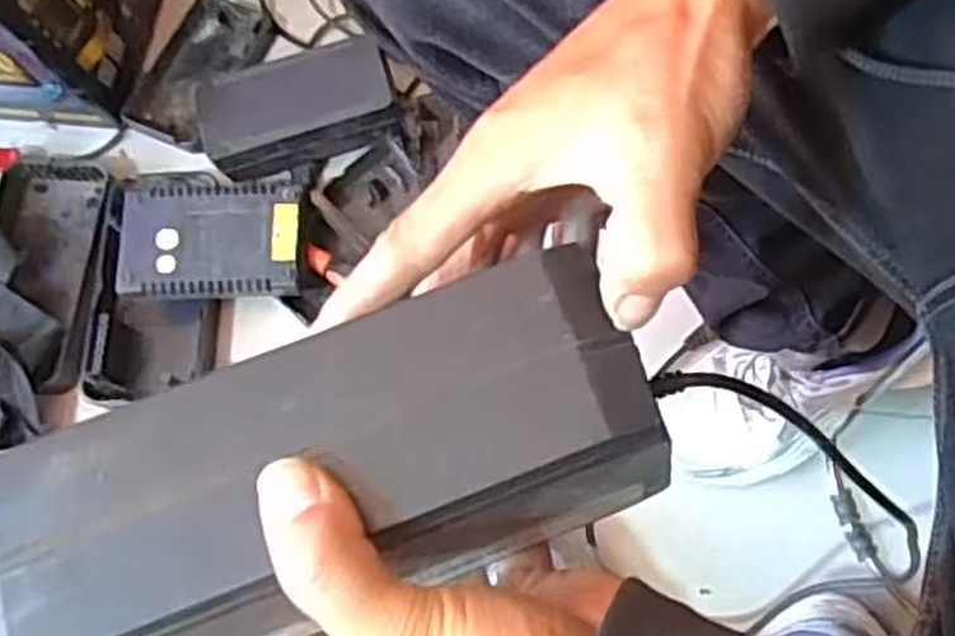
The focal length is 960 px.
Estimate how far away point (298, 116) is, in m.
0.838
